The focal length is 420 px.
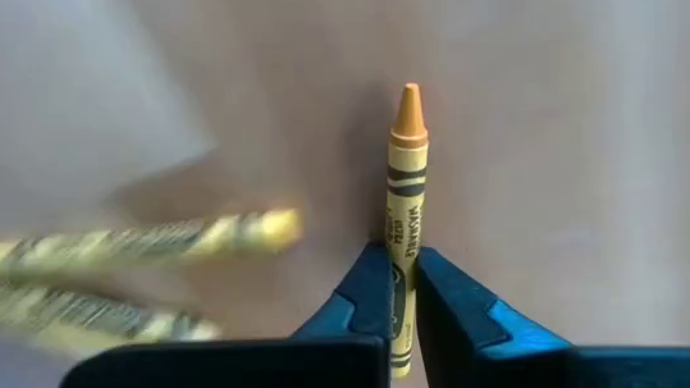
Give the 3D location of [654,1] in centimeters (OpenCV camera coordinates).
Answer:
(6.3, -3.9, 7.9)

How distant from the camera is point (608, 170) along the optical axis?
9.9 cm

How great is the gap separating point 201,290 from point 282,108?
6.3 centimetres

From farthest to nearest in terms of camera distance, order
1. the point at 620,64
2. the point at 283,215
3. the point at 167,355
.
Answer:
the point at 283,215
the point at 620,64
the point at 167,355

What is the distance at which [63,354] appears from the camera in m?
0.142

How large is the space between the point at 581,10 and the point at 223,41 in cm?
7.4

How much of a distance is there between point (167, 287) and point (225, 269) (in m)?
0.020

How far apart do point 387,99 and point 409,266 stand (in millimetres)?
39

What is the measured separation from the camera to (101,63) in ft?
0.300

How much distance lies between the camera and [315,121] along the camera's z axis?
9.6 centimetres

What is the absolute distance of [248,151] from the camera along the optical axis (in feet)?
0.330

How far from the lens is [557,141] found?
9.5 cm

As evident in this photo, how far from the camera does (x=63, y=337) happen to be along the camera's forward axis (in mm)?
137

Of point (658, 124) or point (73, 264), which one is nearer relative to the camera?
point (658, 124)

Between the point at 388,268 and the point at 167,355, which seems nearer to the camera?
the point at 167,355

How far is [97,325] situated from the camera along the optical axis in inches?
5.28

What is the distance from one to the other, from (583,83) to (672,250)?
61mm

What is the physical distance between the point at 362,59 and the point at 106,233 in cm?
8.3

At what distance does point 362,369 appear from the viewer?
3.6 cm

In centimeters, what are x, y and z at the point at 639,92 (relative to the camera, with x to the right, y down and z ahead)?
(6.6, -2.3, 8.8)

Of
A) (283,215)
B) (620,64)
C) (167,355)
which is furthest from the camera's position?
(283,215)

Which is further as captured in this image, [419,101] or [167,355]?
[419,101]

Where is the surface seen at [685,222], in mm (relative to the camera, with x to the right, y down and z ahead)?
(92, 8, 105)
